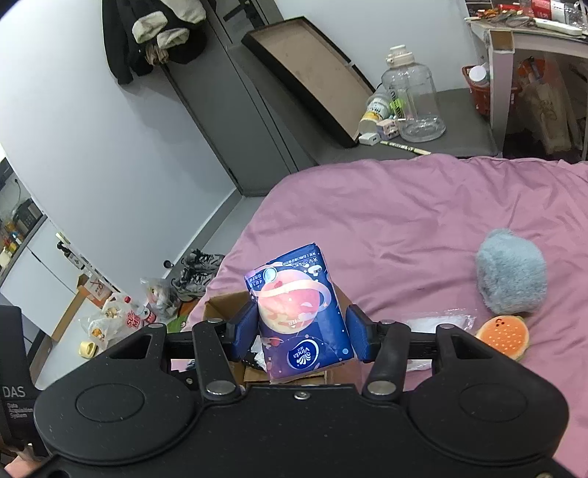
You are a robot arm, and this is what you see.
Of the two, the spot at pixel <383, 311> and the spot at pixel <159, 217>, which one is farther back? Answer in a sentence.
As for the spot at pixel <383, 311> and the spot at pixel <159, 217>, the farther away is the spot at pixel <159, 217>.
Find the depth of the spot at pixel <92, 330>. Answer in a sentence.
The camera is separated from the spot at pixel <92, 330> by 0.969 meters.
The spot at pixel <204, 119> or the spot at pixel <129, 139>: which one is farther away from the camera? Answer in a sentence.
Measured from the camera, the farther of the spot at pixel <204, 119> and the spot at pixel <129, 139> is the spot at pixel <204, 119>.
